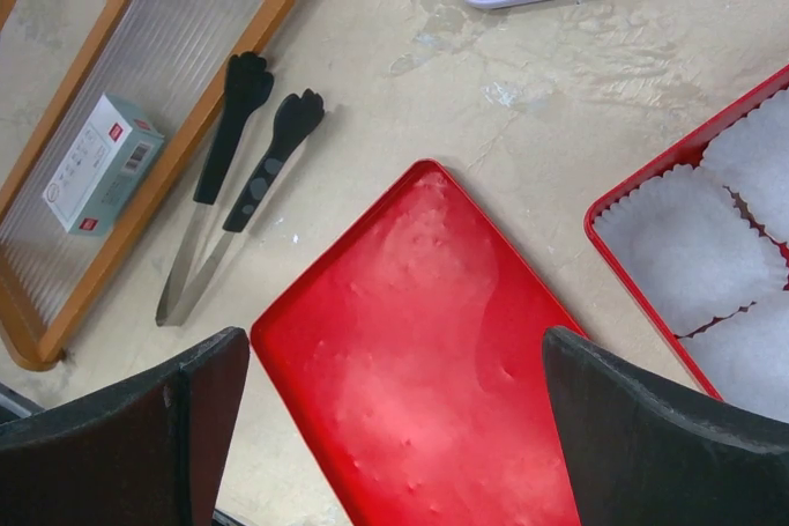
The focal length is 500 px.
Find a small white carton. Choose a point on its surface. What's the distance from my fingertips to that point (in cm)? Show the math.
Where the fingertips would meet: pixel (394, 337), depth ~ 15.0 cm
Small white carton: pixel (104, 161), depth ~ 41.0 cm
Forward = object depth - fingertip depth = 41.0 - 15.0 = 26.0 cm
Right of the fingertips ~ -24.2 cm
Down from the fingertips ~ -11.8 cm
Straight-line distance = sqrt(forward**2 + right**2 + down**2) = sqrt(26.0**2 + (-24.2)**2 + (-11.8)**2) = 37.4 cm
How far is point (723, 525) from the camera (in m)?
0.067
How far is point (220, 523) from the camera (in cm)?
40.6
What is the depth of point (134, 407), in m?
0.087
